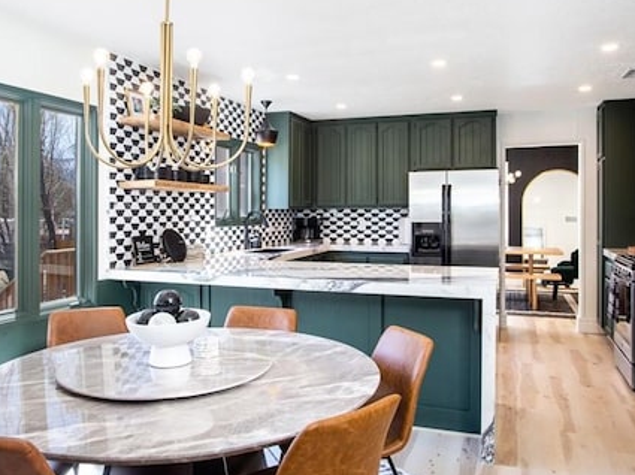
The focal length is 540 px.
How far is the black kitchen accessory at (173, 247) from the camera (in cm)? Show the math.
Opposite edges: (172, 228), (172, 262)
Real size: about 27.0 cm
Size in the image = 262 - 228 = 34 px
Distance from the camera = focal length * real size / size in the image = 540 * 27.0 / 34 = 428.8 cm
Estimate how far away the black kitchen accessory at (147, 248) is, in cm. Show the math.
Opposite edges: (143, 232), (143, 264)
Real size: about 23.9 cm
Size in the image = 264 - 232 = 32 px
Distance from the camera = focal length * real size / size in the image = 540 * 23.9 / 32 = 403.3 cm
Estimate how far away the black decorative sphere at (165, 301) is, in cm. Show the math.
Opposite edges: (152, 303), (182, 303)
Real size: about 10.8 cm
Size in the image = 182 - 152 = 30 px
Distance from the camera = focal length * real size / size in the image = 540 * 10.8 / 30 = 194.4 cm
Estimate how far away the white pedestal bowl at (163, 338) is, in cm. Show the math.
Opposite edges: (125, 320), (210, 320)
Real size: about 29.7 cm
Size in the image = 210 - 125 = 85 px
Distance from the camera = focal length * real size / size in the image = 540 * 29.7 / 85 = 188.7 cm
